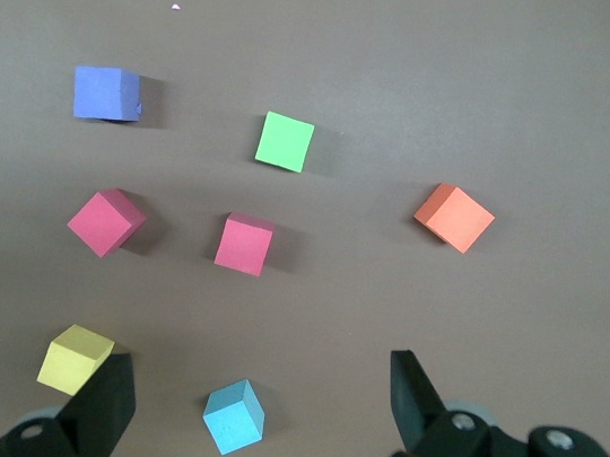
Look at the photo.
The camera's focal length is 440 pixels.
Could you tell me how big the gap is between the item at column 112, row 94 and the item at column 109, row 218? Approximately 88 mm.
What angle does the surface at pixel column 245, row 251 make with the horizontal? Approximately 1 degree.
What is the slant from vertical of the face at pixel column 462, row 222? Approximately 88 degrees.
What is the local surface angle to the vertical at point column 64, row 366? Approximately 88 degrees.
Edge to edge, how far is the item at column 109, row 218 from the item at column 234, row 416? Approximately 238 mm.
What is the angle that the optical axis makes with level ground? Approximately 79 degrees.
